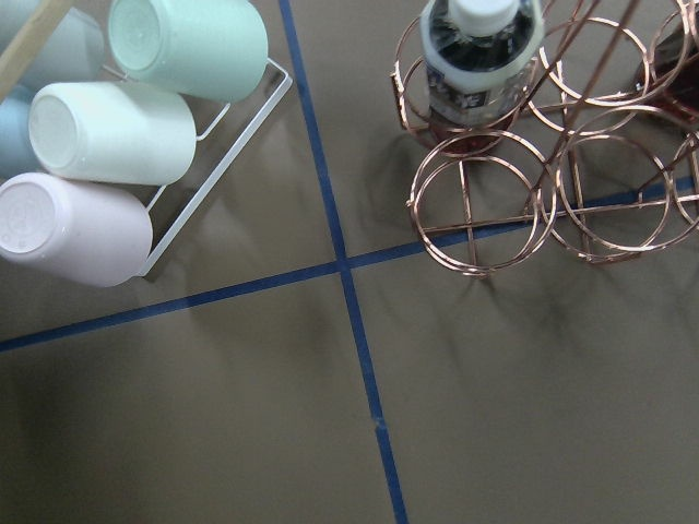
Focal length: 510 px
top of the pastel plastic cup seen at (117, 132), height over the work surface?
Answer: roughly 16.7 centimetres
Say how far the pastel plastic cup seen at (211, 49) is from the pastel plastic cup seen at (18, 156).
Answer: roughly 18.6 centimetres
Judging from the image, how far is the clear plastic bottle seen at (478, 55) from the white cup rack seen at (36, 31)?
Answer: roughly 25.9 centimetres
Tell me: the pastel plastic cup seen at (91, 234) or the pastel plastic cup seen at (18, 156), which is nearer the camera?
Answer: the pastel plastic cup seen at (91, 234)
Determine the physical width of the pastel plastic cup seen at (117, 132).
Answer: roughly 6.3 centimetres
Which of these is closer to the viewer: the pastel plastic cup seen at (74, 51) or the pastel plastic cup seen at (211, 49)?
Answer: the pastel plastic cup seen at (211, 49)
